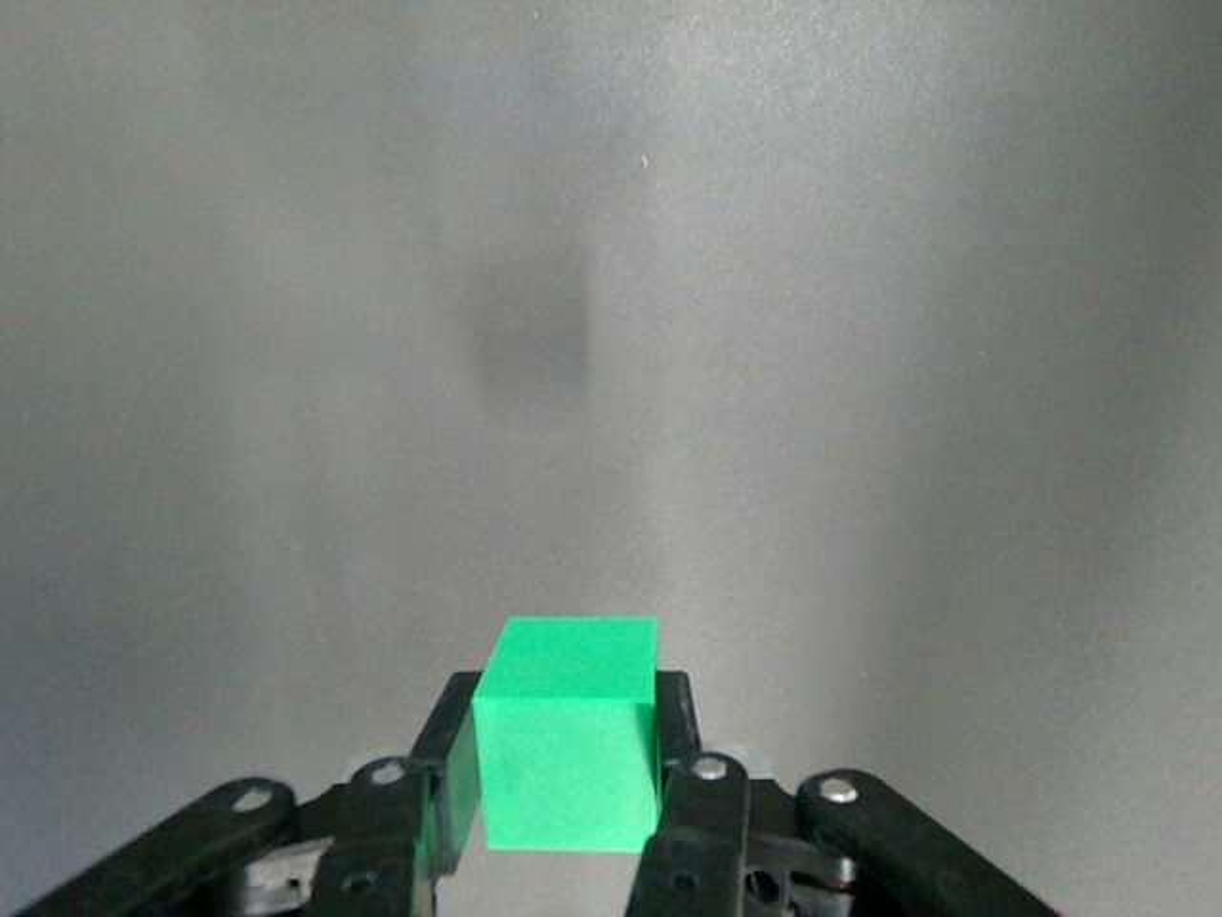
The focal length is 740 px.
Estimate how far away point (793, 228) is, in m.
0.249
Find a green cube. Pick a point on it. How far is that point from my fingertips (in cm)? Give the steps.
Where the fingertips would meet: pixel (570, 746), depth ≈ 16.4 cm
Green cube: pixel (566, 696), depth ≈ 13.9 cm
Ahead = object depth - fingertip depth = 13.9 - 16.4 = -2.5 cm
Right of the fingertips ≈ 0.1 cm
Down from the fingertips ≈ -1.9 cm
Total distance = sqrt(ahead^2 + right^2 + down^2) = sqrt((-2.5)^2 + 0.1^2 + (-1.9)^2) = 3.1 cm
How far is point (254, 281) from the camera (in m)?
0.253
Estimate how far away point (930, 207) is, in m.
0.248
